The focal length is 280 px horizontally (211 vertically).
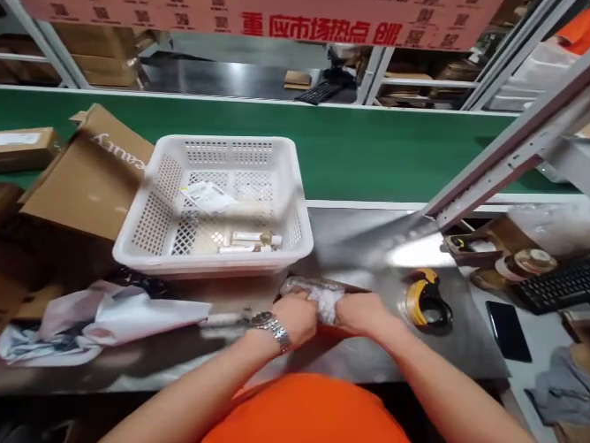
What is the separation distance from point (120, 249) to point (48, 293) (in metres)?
0.248

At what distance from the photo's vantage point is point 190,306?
563 mm

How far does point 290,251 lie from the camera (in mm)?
511

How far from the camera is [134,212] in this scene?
0.501m

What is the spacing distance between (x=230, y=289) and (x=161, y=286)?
0.375 m

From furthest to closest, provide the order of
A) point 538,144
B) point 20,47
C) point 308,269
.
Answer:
point 20,47 → point 308,269 → point 538,144

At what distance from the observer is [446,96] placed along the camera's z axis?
1.500 meters

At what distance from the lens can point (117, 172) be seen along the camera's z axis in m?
0.503

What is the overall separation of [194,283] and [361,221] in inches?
22.48

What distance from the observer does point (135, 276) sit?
557 millimetres

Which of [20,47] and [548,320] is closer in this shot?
[548,320]

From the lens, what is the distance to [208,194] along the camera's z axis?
668 millimetres

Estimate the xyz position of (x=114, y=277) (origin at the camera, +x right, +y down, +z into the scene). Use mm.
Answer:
(-330, 130, 535)

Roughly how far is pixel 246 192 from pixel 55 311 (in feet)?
1.492

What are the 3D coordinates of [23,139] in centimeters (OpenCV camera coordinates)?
(-95.9, -38.6, 94.5)

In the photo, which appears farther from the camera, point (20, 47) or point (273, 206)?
point (20, 47)

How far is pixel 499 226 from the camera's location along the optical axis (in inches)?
34.75

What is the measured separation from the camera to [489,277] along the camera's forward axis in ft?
2.841

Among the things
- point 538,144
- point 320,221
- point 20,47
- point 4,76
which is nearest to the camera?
point 538,144

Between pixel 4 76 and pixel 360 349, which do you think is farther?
pixel 4 76

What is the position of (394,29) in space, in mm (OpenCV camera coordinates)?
(137, -348, 337)

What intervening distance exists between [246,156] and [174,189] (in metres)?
0.203

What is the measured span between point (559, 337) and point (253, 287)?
0.869 m
